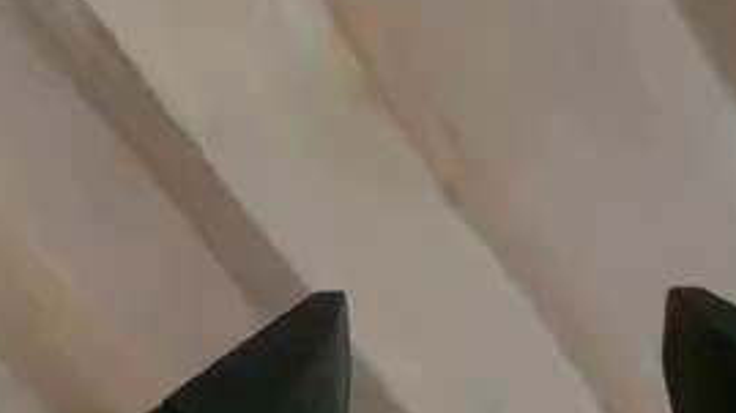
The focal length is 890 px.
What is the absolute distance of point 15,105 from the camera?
0.177 m

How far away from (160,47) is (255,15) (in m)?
0.020

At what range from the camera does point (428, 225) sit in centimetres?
17.0

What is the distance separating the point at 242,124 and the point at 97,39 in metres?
0.031

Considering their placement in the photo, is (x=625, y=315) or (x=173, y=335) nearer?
(x=625, y=315)

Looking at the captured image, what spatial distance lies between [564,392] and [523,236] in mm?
35

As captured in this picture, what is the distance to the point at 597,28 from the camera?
0.149 m

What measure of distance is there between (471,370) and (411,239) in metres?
0.031

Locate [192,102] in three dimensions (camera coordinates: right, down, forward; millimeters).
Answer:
(-33, -20, 169)

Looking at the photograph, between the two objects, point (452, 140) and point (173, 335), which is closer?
point (452, 140)

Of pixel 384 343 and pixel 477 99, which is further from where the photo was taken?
pixel 384 343

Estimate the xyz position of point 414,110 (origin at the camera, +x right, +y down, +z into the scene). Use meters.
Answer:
(0.009, -0.018, 0.162)

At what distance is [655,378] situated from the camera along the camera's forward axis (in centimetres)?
17.4

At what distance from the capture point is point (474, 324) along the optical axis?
0.176 m

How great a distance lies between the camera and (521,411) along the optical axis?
182 mm

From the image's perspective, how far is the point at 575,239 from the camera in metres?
0.165

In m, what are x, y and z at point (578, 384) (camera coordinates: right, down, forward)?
(0.043, 0.036, 0.177)

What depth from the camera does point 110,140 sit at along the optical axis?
176mm

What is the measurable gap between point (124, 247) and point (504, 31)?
3.49 inches

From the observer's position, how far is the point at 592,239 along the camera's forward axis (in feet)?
0.541
